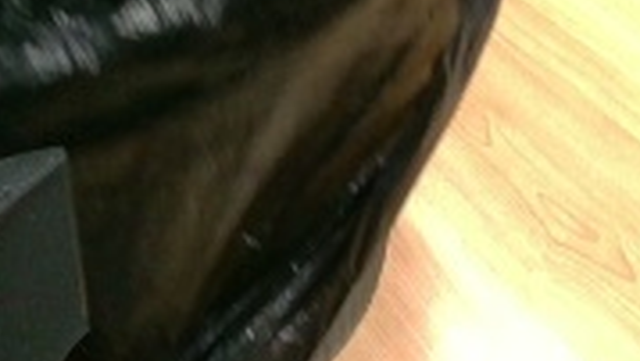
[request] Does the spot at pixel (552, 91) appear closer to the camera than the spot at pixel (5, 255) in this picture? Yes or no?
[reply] no
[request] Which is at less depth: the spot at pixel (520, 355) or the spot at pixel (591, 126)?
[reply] spot at pixel (520, 355)
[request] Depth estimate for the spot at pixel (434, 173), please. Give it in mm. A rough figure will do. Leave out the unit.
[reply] 400
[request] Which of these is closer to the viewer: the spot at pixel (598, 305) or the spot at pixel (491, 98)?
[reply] spot at pixel (598, 305)
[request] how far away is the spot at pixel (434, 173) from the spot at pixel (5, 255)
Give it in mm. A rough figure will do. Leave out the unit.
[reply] 338
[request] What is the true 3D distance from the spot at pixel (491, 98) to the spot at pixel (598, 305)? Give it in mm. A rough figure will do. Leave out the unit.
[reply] 127
